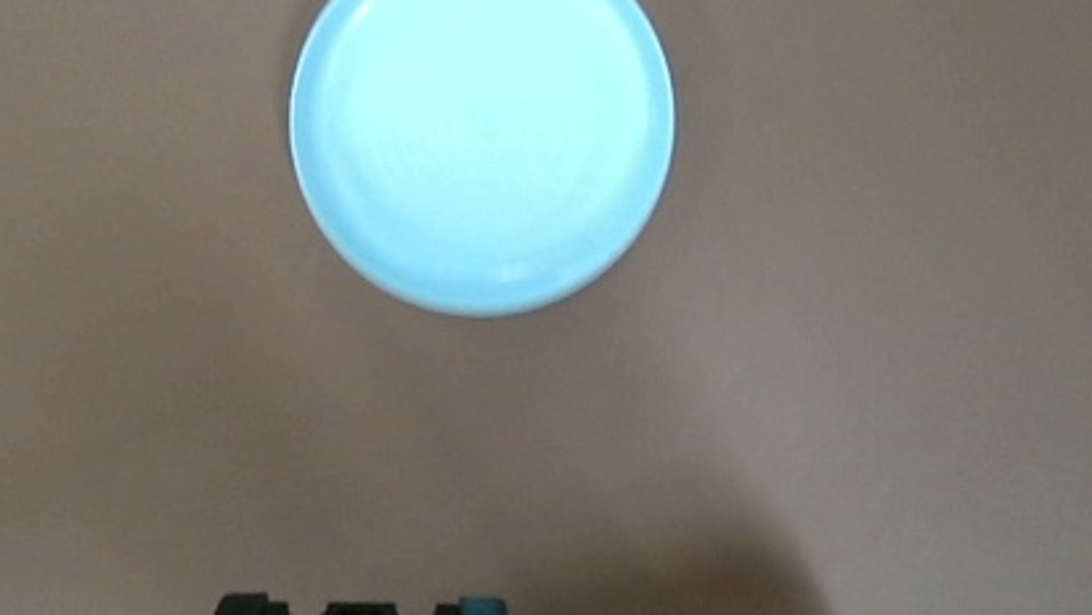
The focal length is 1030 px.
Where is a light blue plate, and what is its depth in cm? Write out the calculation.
Position in the image: (483, 107)
Endpoints: (292, 119), (671, 119)
Size in pixels = 671 − 292 = 379 px
Real size ≈ 18.5 cm
Depth = focal length × real size / size in pixels = 1030 × 18.5 / 379 = 50.3 cm
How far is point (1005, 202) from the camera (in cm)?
52.3
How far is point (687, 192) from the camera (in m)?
0.526
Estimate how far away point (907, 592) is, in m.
0.592
